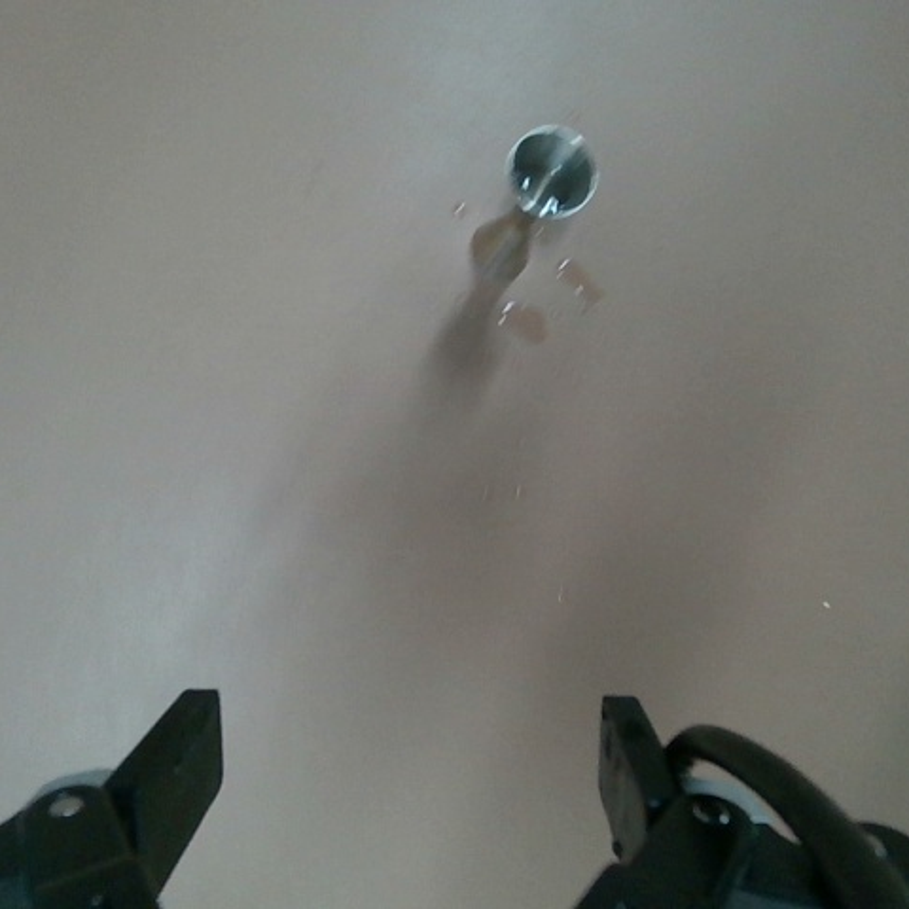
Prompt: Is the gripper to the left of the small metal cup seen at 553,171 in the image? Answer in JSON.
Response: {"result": true}

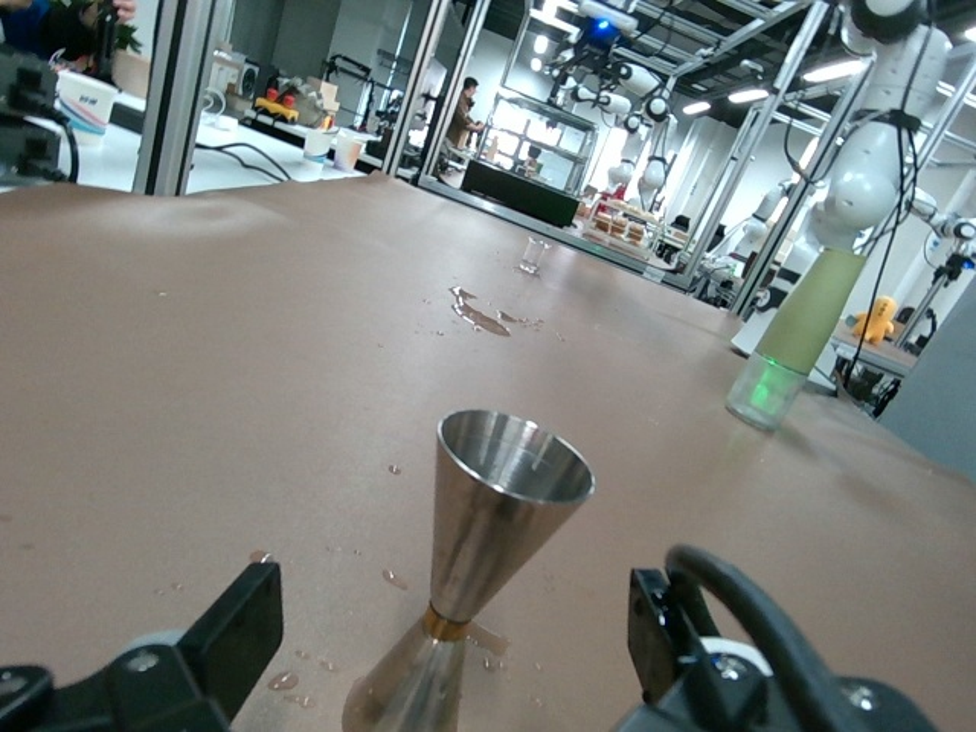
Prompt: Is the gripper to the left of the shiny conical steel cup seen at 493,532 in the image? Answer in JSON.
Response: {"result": true}

